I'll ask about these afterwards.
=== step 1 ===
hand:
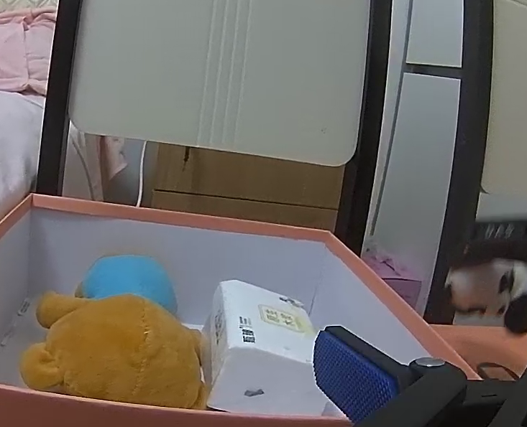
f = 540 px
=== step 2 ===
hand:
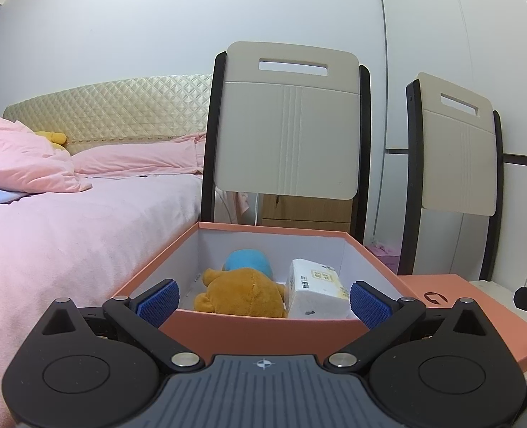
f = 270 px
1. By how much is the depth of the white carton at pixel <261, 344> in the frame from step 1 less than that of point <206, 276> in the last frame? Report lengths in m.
0.069 metres.
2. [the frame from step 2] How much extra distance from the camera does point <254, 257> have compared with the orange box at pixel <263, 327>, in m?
Approximately 0.268 metres.
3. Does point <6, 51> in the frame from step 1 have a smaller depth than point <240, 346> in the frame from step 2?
No.
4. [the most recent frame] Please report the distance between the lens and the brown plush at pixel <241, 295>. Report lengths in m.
Approximately 0.341 metres.
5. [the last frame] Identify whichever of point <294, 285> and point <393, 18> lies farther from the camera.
Point <393, 18>.
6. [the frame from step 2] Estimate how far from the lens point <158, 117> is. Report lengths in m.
Approximately 1.225 metres.
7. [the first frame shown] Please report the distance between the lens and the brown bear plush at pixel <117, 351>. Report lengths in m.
Approximately 0.332 metres.
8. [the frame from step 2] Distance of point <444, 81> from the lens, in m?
Approximately 0.507 metres.
